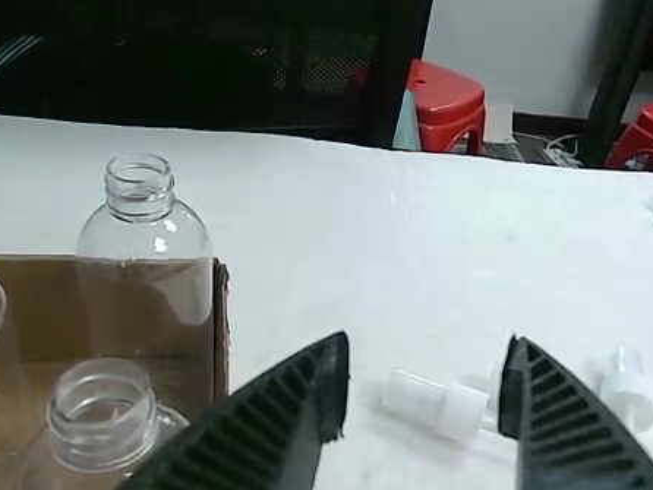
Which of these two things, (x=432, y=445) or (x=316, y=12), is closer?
(x=432, y=445)

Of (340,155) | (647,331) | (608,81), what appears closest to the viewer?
(647,331)

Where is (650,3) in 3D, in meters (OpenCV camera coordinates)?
(0.901, -0.674, 1.779)

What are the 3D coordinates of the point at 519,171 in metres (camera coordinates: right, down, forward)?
(0.157, -0.060, 0.529)

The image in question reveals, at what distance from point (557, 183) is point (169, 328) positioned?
1.200 feet

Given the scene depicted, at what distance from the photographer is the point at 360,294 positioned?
376 millimetres

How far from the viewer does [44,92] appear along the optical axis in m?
0.671

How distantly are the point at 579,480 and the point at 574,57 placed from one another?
221.6 centimetres

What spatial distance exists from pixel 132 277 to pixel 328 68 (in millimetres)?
470

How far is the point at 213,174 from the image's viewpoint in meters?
0.467

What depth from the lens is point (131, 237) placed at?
23.9 cm

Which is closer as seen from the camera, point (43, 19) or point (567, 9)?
point (43, 19)

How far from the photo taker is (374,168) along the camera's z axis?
1.644 feet

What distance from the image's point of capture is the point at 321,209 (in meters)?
0.444

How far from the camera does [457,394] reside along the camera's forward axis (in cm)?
30.3

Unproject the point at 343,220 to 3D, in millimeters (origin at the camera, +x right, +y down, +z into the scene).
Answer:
(11, -17, 438)

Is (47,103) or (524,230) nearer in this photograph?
(524,230)

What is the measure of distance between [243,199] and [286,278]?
85 millimetres

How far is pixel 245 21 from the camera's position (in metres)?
0.633

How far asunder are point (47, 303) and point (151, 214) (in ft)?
0.265

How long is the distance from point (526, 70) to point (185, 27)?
5.587 feet

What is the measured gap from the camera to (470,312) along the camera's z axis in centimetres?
37.6

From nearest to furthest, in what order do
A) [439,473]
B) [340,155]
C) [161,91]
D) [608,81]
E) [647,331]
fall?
1. [439,473]
2. [647,331]
3. [340,155]
4. [161,91]
5. [608,81]
